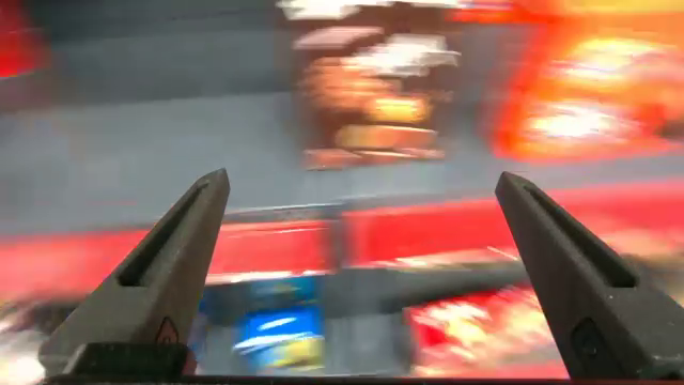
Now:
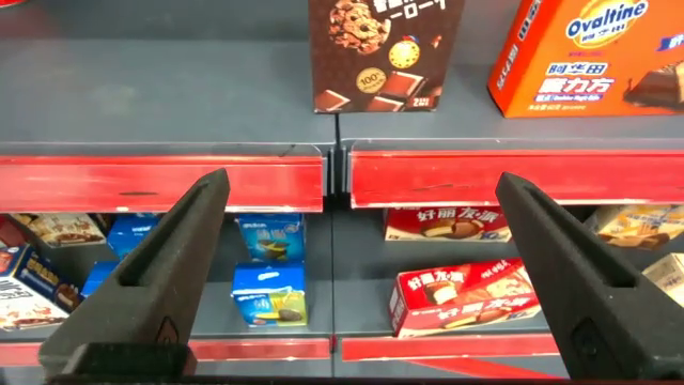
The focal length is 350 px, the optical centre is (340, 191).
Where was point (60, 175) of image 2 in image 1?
[58, 255]
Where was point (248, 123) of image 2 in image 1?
[247, 186]
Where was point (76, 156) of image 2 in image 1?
[73, 234]
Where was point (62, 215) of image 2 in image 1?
hidden
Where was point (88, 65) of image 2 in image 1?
[87, 132]
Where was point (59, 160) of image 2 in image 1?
[56, 240]
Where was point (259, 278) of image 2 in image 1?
[271, 325]
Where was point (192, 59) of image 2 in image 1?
[190, 118]
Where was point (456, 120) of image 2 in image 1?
[463, 169]
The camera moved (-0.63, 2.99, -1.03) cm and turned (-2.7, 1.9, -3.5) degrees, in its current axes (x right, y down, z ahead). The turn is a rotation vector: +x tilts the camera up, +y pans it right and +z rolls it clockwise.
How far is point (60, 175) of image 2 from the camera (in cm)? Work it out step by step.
Match in image 1: (58, 255)
Lens distortion: small
Corrected for the turn = (58, 255) rotated by (2.7, -1.9, 3.5) degrees = (37, 222)
Disparity in y = 222 - 175 = 47 px
Pixels from centre = 222 - 191 = 31 px
Depth = (focal length * move down - pixels from centre * move ahead) / disparity = (350 * 2.99 - 31 * (-1.03)) / 47 = (1046.5 - (-31.93)) / 47 = 1078.43 / 47 = 22.9 cm
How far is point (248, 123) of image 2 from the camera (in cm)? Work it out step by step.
Match in image 1: (247, 186)
Lens distortion: small
Corrected for the turn = (247, 186) rotated by (2.7, -1.9, 3.5) degrees = (235, 163)
Disparity in y = 163 - 123 = 40 px
Pixels from centre = 163 - 191 = -28 px
Depth = (focal length * move down - pixels from centre * move ahead) / disparity = (350 * 2.99 - (-28) * (-1.03)) / 40 = (1046.5 - 28.84) / 40 = 1017.66 / 40 = 25.4 cm
